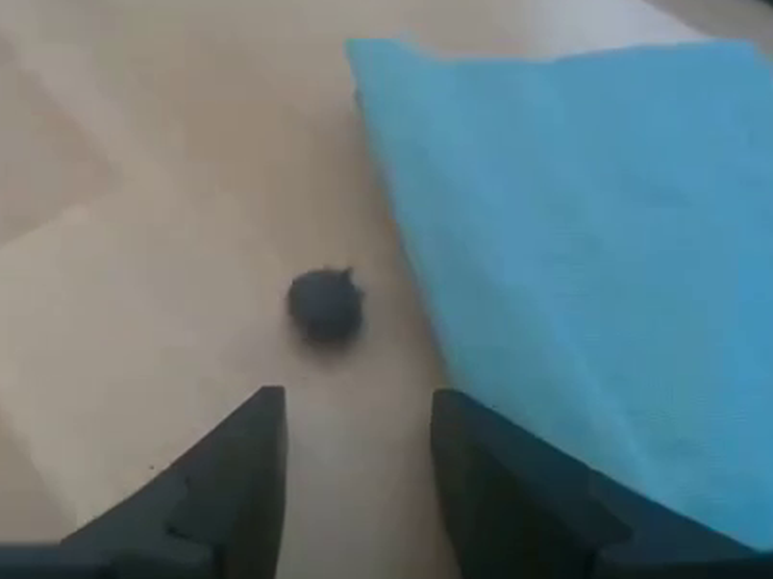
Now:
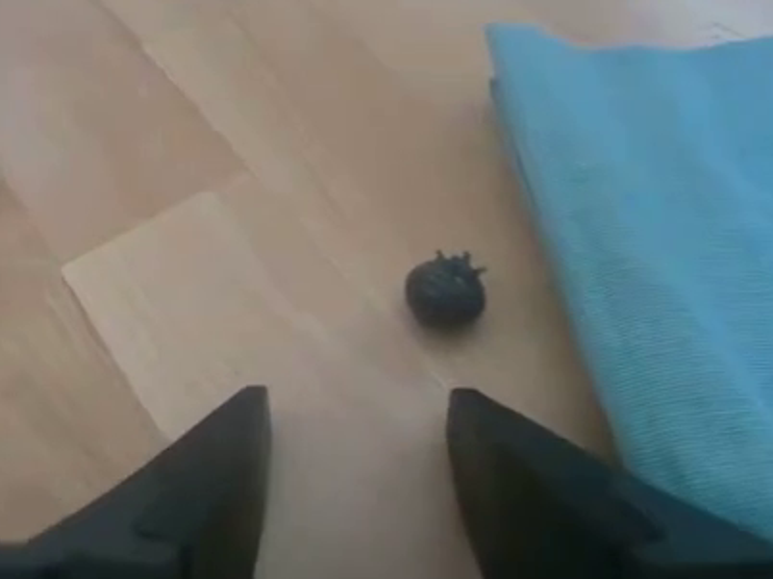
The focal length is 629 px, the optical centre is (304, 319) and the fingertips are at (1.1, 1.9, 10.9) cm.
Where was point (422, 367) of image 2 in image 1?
[307, 384]
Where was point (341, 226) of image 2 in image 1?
[218, 239]
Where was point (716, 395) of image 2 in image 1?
[564, 396]
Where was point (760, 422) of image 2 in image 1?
[605, 422]
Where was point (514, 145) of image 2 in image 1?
[382, 155]
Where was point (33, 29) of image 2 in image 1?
out of view
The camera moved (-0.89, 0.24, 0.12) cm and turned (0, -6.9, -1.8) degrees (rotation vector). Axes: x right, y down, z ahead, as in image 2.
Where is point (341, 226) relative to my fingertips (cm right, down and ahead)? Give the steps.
Match in image 1: (218, 239)
Lens distortion: small
Corrected for the turn = (218, 239) rotated by (0, 6.9, 1.8) degrees = (297, 238)
Parallax in x = 297 - 341 = -44 px
Pixels from centre = 297 - 304 = -7 px
Depth = (focal length * move right - pixels from centre * move ahead) / parallax = (629 * (-0.89) - (-7) * 0.12) / (-44) = (-559.81 - (-0.84)) / (-44) = -558.97 / (-44) = 12.7 cm
Right of the camera = (x - centre x) * depth / focal length = (341 - 304) * 12.7 / 629 = 0.7 cm
Down from the camera = (y - centre y) * depth / focal length = (226 - 319) * 12.7 / 629 = -1.9 cm
From the fingertips = (right, down, depth) - fingertips = (0.7, -1.9, 12.7) - (1.1, 1.9, 10.9) = (-0.4, -3.8, 1.8) cm
Is that point where the fingertips would close? no
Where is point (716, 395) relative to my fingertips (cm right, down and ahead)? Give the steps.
Match in image 1: (564, 396)
Lens distortion: small
Corrected for the turn = (564, 396) rotated by (0, 6.9, 1.8) degrees = (655, 410)
Parallax in x = 655 - 716 = -61 px
Pixels from centre = 655 - 304 = 351 px
Depth = (focal length * move right - pixels from centre * move ahead) / parallax = (629 * (-0.89) - 351 * 0.12) / (-61) = (-559.81 - 42.12) / (-61) = -601.93 / (-61) = 9.9 cm
Right of the camera = (x - centre x) * depth / focal length = (716 - 304) * 9.9 / 629 = 6.5 cm
Down from the camera = (y - centre y) * depth / focal length = (395 - 319) * 9.9 / 629 = 1.2 cm
From the fingertips = (right, down, depth) - fingertips = (6.5, 1.2, 9.9) - (1.1, 1.9, 10.9) = (5.4, -0.7, -1.0) cm
Is that point where the fingertips would close? no
